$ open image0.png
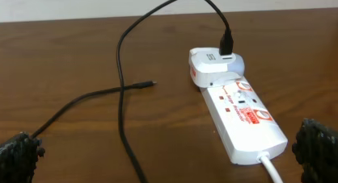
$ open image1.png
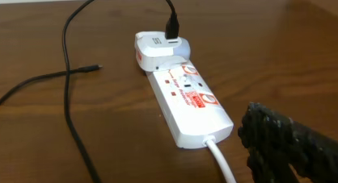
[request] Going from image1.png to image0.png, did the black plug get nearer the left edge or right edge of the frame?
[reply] Right edge
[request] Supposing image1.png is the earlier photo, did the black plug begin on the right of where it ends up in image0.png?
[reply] No
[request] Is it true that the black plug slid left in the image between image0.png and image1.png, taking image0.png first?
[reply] Yes
